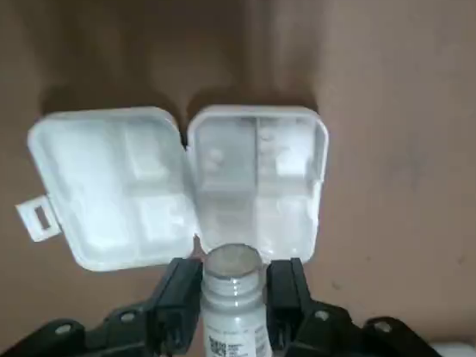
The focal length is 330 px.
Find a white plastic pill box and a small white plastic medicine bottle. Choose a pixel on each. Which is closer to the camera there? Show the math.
White plastic pill box: pixel (255, 115), depth ≈ 17.1 cm
Small white plastic medicine bottle: pixel (231, 325), depth ≈ 12.1 cm
Comparison: 12.1 < 17.1
Closer to the camera: small white plastic medicine bottle
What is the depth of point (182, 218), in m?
0.211
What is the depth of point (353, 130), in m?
0.199
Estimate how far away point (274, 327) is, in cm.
11.3
